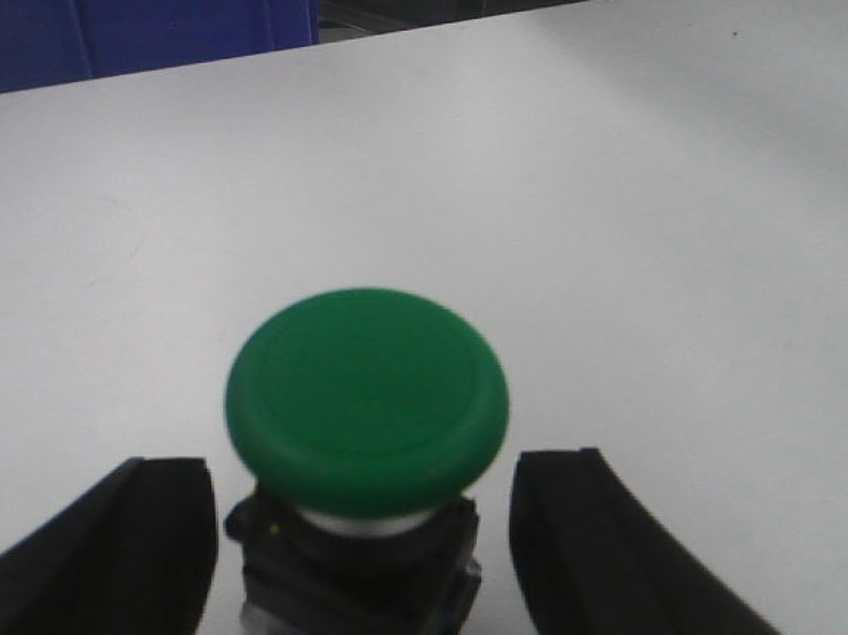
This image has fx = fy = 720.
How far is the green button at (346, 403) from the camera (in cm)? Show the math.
Actual size ≈ 3.7 cm
Endpoints: (225, 403), (506, 403)
Size in pixels = 506 - 225 = 281 px
Depth = focal length · actual size / size in pixels = 720 · 3.7 / 281 = 9.5 cm
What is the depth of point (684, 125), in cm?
30.8
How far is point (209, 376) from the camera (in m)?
0.200
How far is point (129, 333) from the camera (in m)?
0.213
